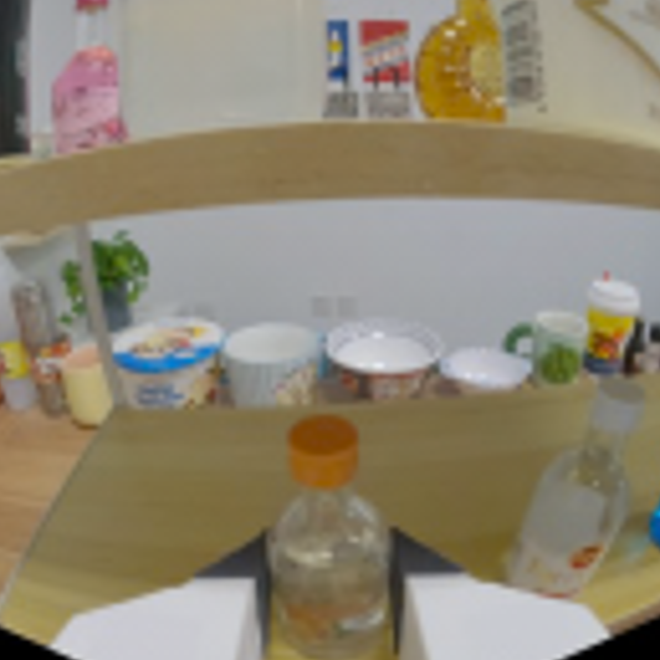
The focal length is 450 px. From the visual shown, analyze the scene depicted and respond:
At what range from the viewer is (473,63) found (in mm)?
162

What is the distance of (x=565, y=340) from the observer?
55.3 centimetres

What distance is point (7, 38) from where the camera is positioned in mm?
72

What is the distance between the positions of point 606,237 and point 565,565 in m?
2.307

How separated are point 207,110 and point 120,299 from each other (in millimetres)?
1323

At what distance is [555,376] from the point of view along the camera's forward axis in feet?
1.882

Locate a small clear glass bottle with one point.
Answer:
[330,560]

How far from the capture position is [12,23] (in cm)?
7.1

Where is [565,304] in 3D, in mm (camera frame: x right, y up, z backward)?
(1202, 125, -2060)

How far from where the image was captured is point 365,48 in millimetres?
1586

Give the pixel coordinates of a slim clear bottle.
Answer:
(580, 498)

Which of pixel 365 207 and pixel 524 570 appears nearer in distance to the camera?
pixel 524 570

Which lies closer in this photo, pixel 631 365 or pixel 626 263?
pixel 631 365

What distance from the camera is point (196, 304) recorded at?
197.2cm

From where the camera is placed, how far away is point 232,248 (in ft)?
6.204

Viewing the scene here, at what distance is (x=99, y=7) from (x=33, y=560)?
0.899 ft

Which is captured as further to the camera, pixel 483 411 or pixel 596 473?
pixel 483 411

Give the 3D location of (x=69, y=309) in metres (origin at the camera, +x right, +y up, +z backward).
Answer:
(-0.886, 0.066, -1.338)

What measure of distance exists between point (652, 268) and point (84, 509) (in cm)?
267.9
